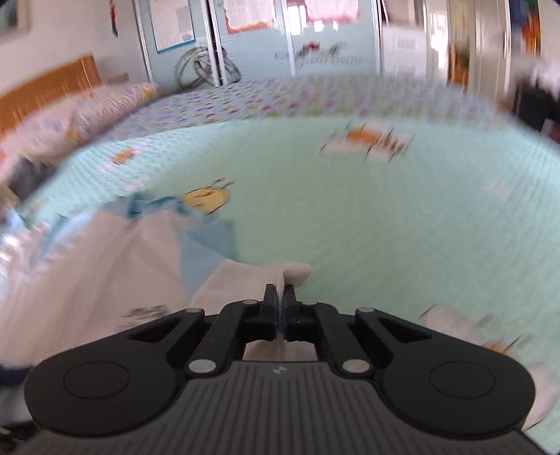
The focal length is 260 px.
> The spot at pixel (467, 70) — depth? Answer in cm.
206.4 centimeters.
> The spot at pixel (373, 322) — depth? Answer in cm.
7.9 centimeters.
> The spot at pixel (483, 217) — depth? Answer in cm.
21.6 centimeters.
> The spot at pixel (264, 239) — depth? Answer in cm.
23.5 centimeters.
